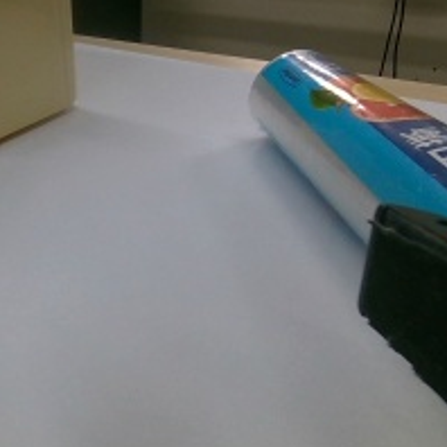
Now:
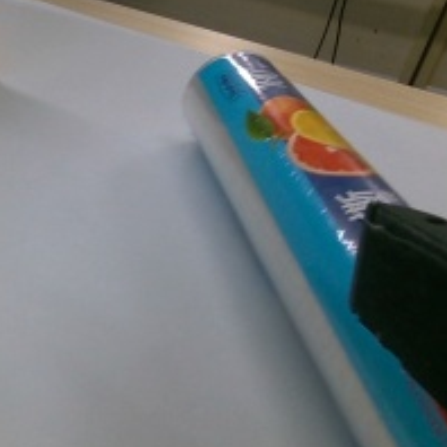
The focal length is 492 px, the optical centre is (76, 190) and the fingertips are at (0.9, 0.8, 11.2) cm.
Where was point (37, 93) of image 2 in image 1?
[113, 113]
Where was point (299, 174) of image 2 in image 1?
[368, 125]
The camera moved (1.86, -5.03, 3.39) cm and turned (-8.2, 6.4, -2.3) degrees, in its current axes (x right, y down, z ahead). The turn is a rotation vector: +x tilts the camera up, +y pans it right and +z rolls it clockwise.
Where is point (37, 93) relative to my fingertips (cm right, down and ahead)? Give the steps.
In image 1: (113, 113)
Lens distortion: small
Without the rotation = (113, 113) rotated by (8.2, -6.4, 2.3) degrees = (63, 39)
Shift in y = 39 − 93 = -54 px
Pixels from centre = 39 − 190 = -151 px
Depth = (focal length × move down − pixels from centre × move ahead) ÷ shift = (492 × (-5.03) − (-151) × 3.39) ÷ (-54) = (-2474.76 − (-511.89)) ÷ (-54) = -1962.87 ÷ (-54) = 36.3 cm
Right of the camera = (x − centre x) × depth ÷ focal length = (37 − 76) × 36.3 ÷ 492 = -2.9 cm
Down from the camera = (y − centre y) × depth ÷ focal length = (93 − 190) × 36.3 ÷ 492 = -7.2 cm
Offset = (right, down, depth) − fingertips = (-2.9, -7.2, 36.3) − (0.9, 0.8, 11.2) = (-3.8, -8.0, 25.1) cm
If I closed now, would that point be between the fingertips? no
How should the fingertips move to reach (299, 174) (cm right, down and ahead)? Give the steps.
In image 1: (368, 125)
Lens distortion: small
Without the rotation = (368, 125) rotated by (8.2, -6.4, 2.3) degrees = (308, 68)
Shift in y = 68 − 174 = -106 px
Pixels from centre = 68 − 190 = -122 px
Depth = (focal length × move down − pixels from centre × move ahead) ÷ shift = (492 × (-5.03) − (-122) × 3.39) ÷ (-106) = (-2474.76 − (-413.58)) ÷ (-106) = -2061.18 ÷ (-106) = 19.4 cm
Right of the camera = (x − centre x) × depth ÷ focal length = (299 − 76) × 19.4 ÷ 492 = 8.8 cm
Down from the camera = (y − centre y) × depth ÷ focal length = (174 − 190) × 19.4 ÷ 492 = -0.6 cm
Offset = (right, down, depth) − fingertips = (8.8, -0.6, 19.4) − (0.9, 0.8, 11.2) = (7.9, -1.4, 8.2) cm
If I closed now, would that point be between the fingertips? no
